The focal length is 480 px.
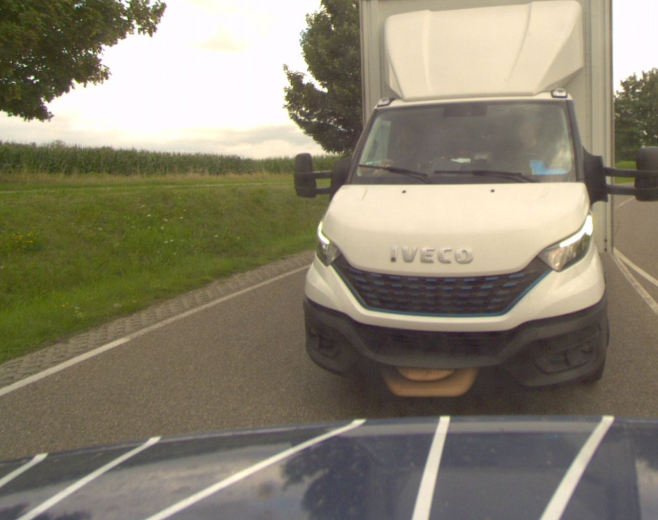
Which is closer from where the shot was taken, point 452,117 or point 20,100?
point 452,117

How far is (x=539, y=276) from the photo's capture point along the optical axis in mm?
2489

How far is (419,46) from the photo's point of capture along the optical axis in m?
4.23

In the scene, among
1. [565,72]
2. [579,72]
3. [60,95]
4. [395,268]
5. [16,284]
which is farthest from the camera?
[60,95]

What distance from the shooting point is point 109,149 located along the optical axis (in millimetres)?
32278

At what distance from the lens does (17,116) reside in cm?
1654

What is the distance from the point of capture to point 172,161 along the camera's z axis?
1277 inches

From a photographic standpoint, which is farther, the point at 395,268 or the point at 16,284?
the point at 16,284

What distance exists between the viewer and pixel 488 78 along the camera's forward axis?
371 centimetres

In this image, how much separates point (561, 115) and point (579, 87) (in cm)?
31

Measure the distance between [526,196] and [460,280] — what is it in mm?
916

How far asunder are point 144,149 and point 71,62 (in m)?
20.0

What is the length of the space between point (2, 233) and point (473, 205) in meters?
7.67

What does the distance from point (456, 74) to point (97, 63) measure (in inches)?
496

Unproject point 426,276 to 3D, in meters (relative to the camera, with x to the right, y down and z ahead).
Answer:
(0.58, 0.10, 2.71)

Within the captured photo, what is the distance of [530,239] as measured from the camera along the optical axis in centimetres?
265

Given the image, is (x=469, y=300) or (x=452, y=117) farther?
(x=452, y=117)

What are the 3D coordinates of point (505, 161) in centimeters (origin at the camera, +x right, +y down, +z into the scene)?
(174, -92, 434)

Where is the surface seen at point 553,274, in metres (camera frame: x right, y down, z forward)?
(1.26, 0.10, 2.52)

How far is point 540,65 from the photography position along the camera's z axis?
3577mm

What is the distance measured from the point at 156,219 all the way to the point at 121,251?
1.33 meters

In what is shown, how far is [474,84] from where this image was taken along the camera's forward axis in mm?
3752

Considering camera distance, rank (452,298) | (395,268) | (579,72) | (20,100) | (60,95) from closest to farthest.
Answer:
(452,298)
(395,268)
(579,72)
(20,100)
(60,95)
